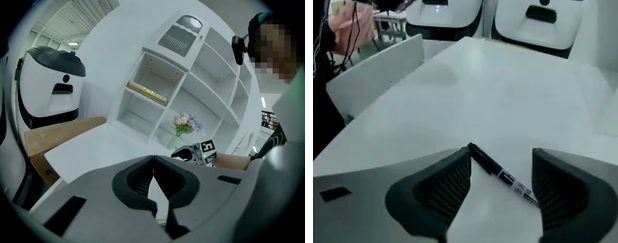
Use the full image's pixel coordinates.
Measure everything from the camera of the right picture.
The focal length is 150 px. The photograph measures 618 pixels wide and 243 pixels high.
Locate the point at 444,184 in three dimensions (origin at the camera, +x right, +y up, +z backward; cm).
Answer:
(-1.4, -4.0, -9.5)

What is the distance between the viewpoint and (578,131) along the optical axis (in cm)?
19.5

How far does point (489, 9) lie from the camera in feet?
3.674

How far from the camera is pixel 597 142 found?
0.581ft

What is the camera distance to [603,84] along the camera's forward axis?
26.2cm

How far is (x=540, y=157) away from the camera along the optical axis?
98 mm

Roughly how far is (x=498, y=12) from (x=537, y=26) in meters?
0.261

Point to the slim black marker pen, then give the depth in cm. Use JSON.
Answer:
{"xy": [500, 173], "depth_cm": 16.2}

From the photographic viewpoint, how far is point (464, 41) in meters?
0.416

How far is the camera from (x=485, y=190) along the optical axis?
0.523ft

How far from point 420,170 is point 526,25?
0.820 metres

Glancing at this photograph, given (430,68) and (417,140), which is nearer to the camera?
(417,140)

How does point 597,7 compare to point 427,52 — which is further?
point 427,52

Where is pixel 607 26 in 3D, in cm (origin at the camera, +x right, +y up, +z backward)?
(37.5, 23.1, -21.4)

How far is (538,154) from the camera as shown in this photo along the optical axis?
0.100 m

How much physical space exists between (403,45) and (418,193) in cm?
52.7

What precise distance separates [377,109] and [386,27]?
290.5 cm

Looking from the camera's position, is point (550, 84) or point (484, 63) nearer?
point (550, 84)
